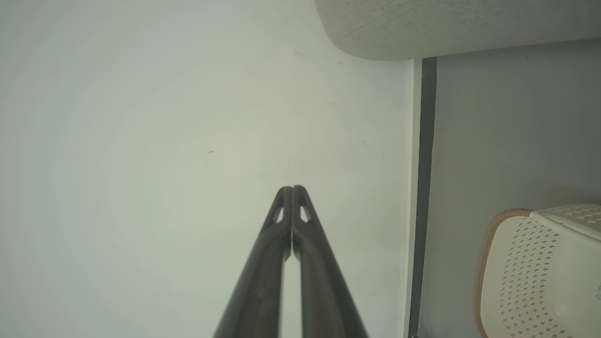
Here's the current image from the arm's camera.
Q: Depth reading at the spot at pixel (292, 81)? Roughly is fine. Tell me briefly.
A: Approximately 516 mm.
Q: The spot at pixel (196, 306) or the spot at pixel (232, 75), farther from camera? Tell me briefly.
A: the spot at pixel (196, 306)
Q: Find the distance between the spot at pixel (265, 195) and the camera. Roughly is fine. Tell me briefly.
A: That's 595 mm.
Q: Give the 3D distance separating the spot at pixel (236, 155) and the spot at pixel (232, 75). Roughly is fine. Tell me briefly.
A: Just about 175 mm.
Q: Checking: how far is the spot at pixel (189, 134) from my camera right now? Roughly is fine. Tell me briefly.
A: Approximately 514 mm.
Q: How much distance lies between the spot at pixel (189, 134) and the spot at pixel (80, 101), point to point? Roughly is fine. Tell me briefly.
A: It comes to 219 mm.
